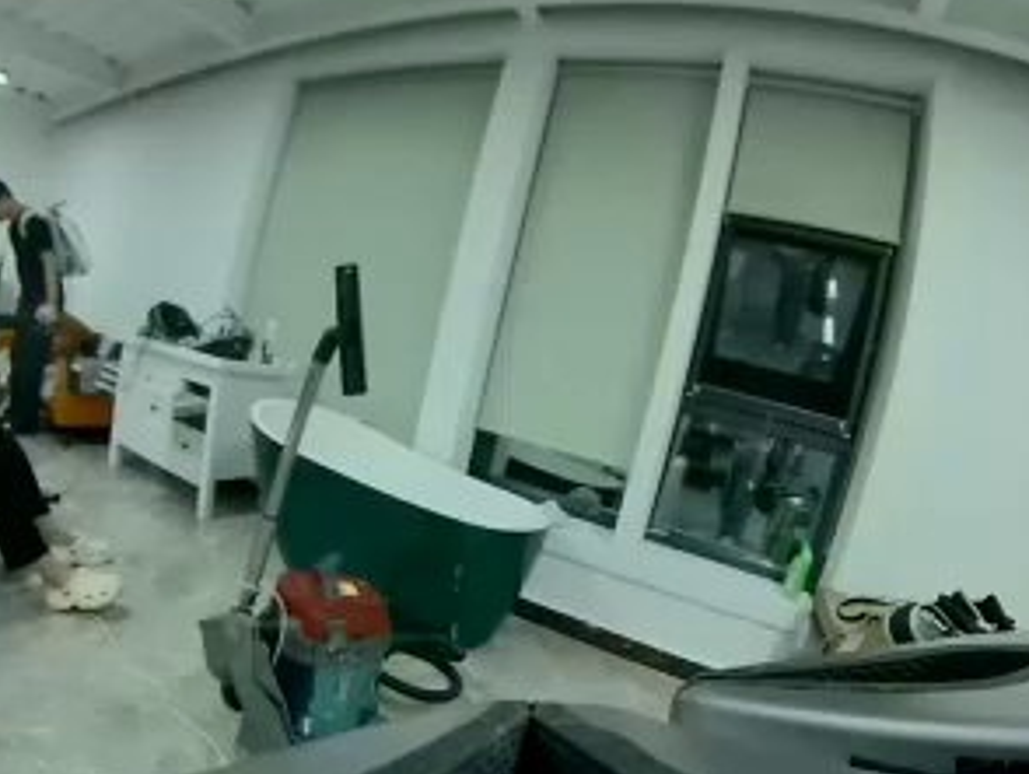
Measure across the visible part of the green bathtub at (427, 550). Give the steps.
True span ≈ 86.3 cm
Edge pixels: (290, 487), (515, 592)
Span in the image = √((515 - 290)² + (592 - 487)²) = 248 px
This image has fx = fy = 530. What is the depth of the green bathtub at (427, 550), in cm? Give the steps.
Distance from the camera = focal length × true span / span in the image = 530 × 86.3 / 248 = 184.4 cm
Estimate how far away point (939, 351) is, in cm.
158.5
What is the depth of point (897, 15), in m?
1.424
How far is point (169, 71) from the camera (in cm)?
295.6
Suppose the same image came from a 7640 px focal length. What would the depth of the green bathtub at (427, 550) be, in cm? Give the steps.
Distance from the camera = focal length × true span / span in the image = 7640 × 86.3 / 248 = 2658.6 cm
